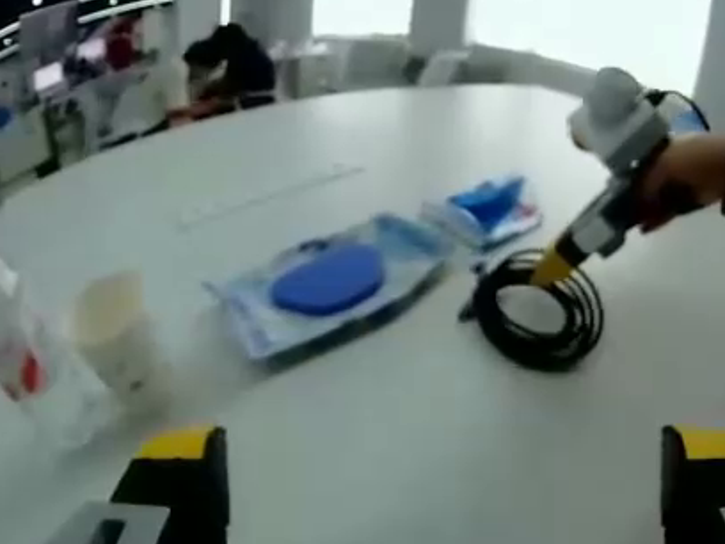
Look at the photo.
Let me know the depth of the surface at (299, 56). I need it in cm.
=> Approx. 270.4 cm.
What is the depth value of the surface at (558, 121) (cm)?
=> Approx. 97.0 cm.
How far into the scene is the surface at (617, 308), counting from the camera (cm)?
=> Approx. 29.7 cm.
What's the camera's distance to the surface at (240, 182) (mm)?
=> Approx. 543 mm.
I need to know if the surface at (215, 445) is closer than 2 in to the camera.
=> No.
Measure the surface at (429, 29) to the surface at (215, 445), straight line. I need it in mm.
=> Approx. 3242 mm.
